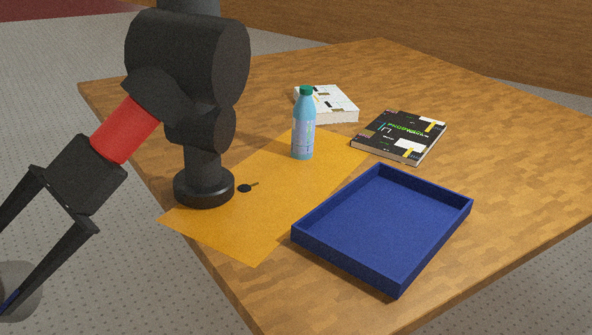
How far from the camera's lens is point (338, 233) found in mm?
857

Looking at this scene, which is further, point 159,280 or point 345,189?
point 159,280

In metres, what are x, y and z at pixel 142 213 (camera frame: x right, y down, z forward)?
(-0.660, 0.196, 2.017)

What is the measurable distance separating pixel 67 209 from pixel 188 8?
0.242m

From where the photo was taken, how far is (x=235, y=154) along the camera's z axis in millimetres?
1089

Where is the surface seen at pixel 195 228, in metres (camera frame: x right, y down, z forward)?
(-0.181, 0.110, 0.850)

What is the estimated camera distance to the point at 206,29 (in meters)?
0.458

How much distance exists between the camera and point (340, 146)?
115.1 centimetres

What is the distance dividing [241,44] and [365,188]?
55.9cm

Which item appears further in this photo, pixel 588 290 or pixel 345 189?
pixel 588 290

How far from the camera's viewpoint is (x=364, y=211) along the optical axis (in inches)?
36.29

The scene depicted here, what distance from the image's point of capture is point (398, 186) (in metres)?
1.005

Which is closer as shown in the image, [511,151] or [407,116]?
[511,151]

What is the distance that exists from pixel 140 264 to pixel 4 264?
1.293 metres

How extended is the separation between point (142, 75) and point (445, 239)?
610mm

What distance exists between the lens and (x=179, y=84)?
472 millimetres

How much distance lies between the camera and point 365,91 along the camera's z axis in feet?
4.843
